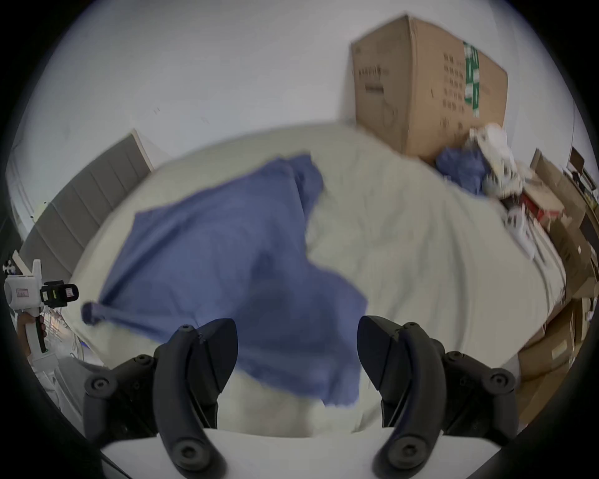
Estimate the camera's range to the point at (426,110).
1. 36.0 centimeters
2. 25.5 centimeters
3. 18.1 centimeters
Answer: 1
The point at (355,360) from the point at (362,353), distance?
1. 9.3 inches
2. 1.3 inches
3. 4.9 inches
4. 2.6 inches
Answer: 3
